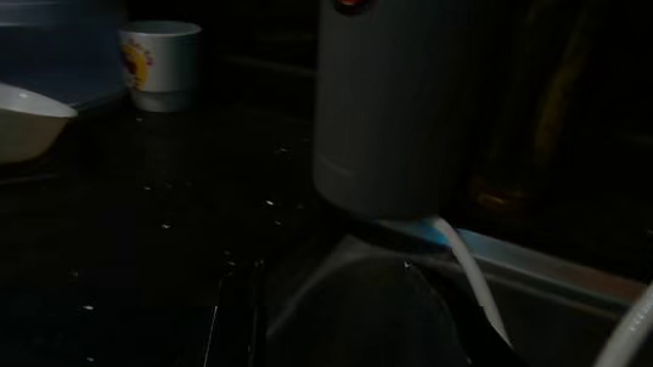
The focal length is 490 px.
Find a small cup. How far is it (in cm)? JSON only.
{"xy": [159, 50], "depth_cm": 47.5}
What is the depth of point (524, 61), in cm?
31.2
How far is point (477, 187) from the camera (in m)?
0.370
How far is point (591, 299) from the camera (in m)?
0.323
